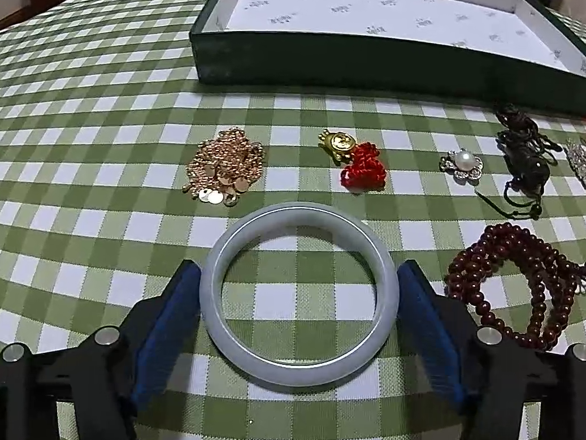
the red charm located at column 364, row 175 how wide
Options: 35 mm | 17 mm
17 mm
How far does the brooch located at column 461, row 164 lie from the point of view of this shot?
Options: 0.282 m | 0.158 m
0.158 m
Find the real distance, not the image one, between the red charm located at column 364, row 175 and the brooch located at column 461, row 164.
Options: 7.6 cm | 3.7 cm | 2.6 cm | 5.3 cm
5.3 cm
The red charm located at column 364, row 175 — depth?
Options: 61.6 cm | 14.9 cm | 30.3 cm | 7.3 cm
14.9 cm
